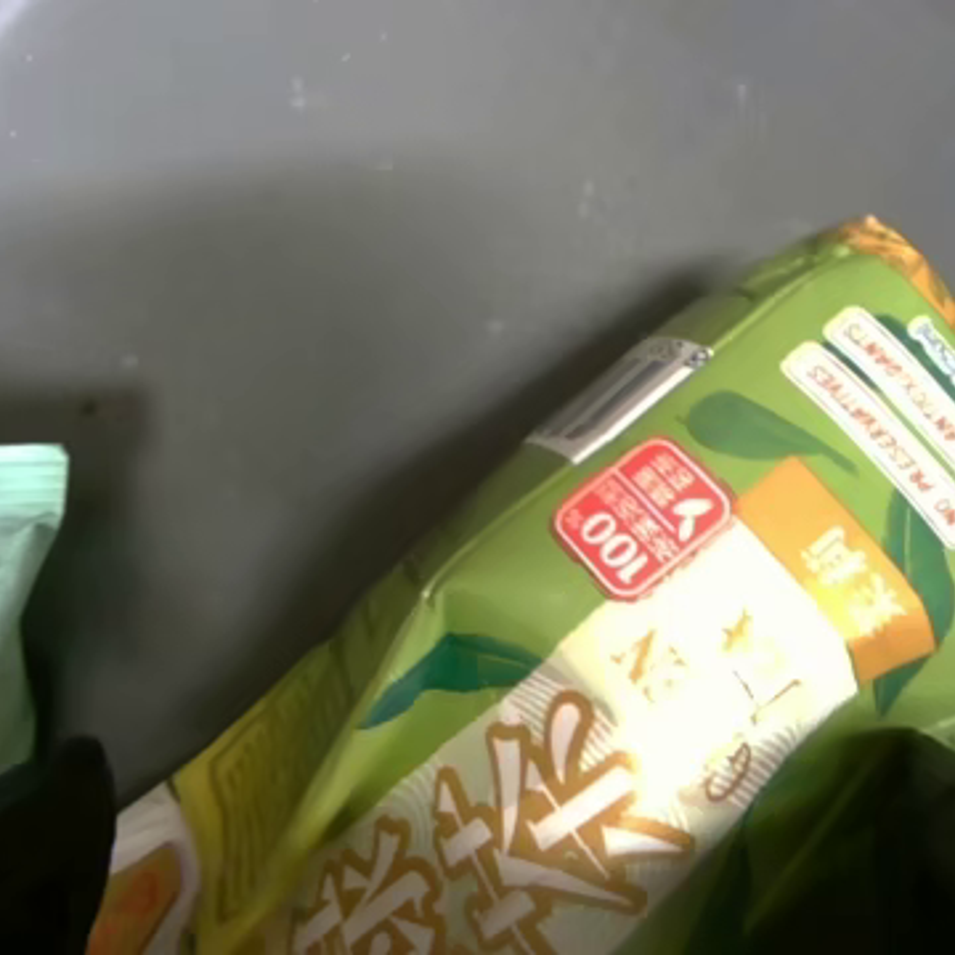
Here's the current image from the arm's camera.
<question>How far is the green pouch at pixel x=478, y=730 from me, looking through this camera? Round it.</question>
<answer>Close to 3in.</answer>
